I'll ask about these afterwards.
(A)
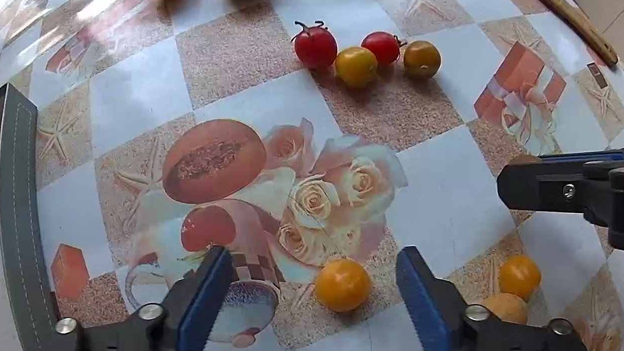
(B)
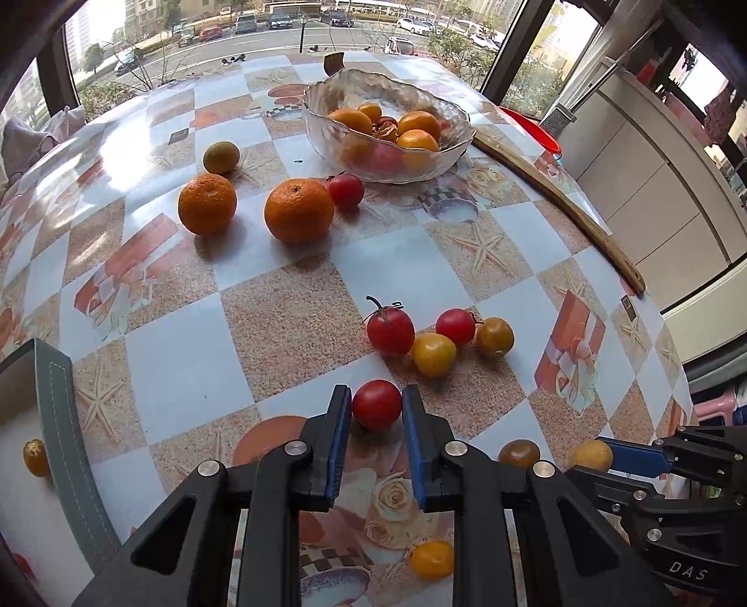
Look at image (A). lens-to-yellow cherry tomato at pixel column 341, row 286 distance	114 mm
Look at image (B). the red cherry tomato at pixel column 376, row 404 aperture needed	21 mm
